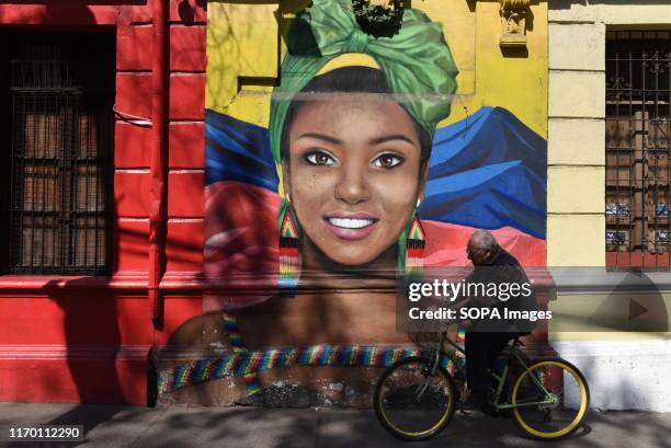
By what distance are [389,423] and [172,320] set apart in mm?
2411

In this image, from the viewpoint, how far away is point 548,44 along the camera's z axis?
6461 millimetres

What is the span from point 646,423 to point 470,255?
7.99 feet

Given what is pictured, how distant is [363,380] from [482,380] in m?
1.34

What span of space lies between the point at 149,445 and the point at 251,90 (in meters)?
3.43

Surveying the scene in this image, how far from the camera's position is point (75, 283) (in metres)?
6.29

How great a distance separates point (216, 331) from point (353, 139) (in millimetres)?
2355

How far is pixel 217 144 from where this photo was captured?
6316 mm

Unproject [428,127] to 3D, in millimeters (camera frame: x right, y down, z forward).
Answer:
(938, -977, 6418)

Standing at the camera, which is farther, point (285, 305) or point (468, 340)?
point (285, 305)

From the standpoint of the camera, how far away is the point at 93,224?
6.64m

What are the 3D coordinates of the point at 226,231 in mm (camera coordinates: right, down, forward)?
(-1088, 77, 6320)

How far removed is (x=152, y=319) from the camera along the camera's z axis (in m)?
6.23

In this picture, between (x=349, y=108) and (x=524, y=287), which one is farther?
(x=349, y=108)

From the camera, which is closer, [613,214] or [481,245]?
[481,245]

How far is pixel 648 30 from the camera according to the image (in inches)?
263

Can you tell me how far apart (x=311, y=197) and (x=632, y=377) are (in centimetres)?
360

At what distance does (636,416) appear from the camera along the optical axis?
19.7 feet

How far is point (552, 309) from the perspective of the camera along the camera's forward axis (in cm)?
638

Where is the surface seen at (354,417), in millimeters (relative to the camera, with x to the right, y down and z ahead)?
(178, 1802, 5883)

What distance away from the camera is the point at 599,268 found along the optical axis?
6.43 metres
